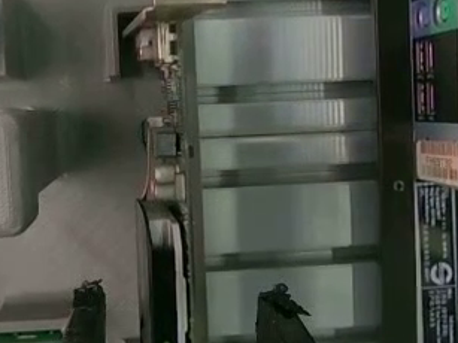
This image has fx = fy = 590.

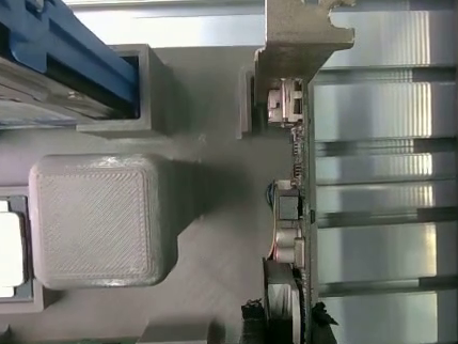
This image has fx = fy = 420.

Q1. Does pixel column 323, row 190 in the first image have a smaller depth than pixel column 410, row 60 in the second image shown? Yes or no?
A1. No

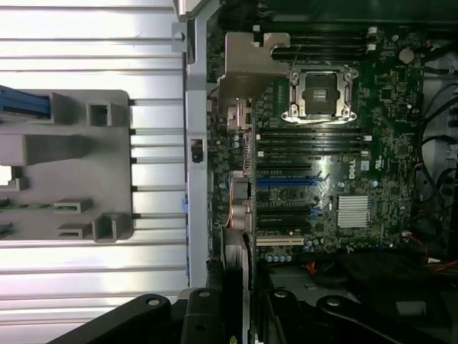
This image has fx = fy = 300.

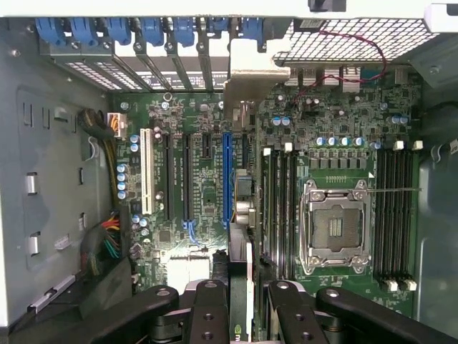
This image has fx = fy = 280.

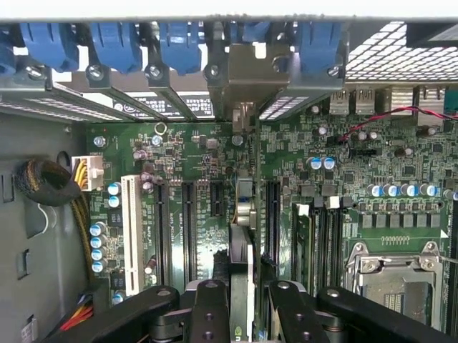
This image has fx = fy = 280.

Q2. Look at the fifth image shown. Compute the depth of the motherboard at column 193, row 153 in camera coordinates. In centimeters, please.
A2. 20.7

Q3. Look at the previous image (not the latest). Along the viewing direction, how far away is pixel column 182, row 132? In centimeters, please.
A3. 29.3

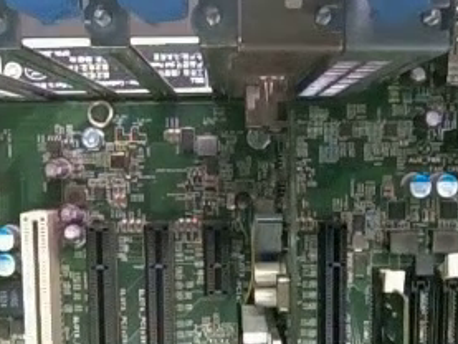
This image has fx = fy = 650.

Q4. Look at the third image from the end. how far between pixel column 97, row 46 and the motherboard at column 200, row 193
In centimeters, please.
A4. 16.4

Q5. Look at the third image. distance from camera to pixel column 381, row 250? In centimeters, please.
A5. 42.6

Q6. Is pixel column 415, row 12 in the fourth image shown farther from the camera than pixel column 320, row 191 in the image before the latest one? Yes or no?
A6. No

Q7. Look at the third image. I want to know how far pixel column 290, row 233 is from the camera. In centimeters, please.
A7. 41.2

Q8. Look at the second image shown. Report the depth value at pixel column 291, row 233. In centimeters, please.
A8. 14.7

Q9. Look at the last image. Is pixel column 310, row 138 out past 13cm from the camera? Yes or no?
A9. Yes

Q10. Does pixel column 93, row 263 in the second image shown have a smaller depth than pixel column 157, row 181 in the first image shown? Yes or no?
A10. Yes

